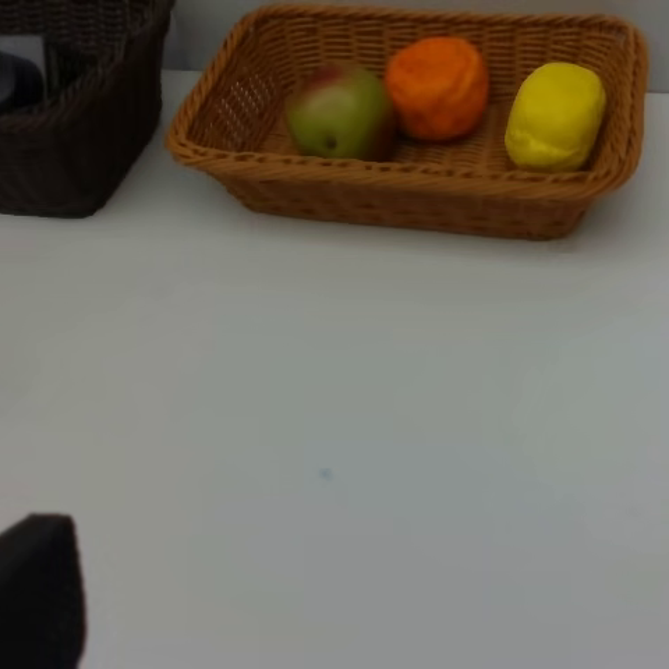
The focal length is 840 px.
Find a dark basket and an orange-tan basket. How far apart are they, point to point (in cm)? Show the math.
Dark basket: pixel (45, 152), depth ≈ 53.2 cm
Orange-tan basket: pixel (407, 197), depth ≈ 52.3 cm
Gap across the image ≈ 22.9 cm
Depth gap = 53.2 − 52.3 = 0.9 cm
Straight-line distance = √(gap across the image² + depth gap²) = √(22.9² + 0.9²) = 22.9 cm
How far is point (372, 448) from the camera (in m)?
0.452
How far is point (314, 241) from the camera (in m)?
0.570
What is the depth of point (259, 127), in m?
0.629
